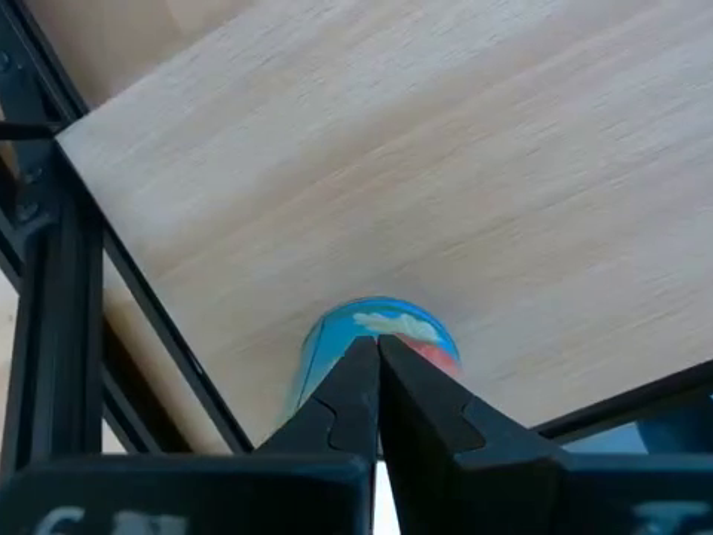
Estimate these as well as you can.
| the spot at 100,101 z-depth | 22 centimeters |
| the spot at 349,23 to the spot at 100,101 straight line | 13 centimeters |
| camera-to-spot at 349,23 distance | 17 centimeters |
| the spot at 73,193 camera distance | 19 centimeters |
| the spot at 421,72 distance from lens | 17 centimeters |
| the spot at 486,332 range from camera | 19 centimeters |
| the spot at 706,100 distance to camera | 17 centimeters |
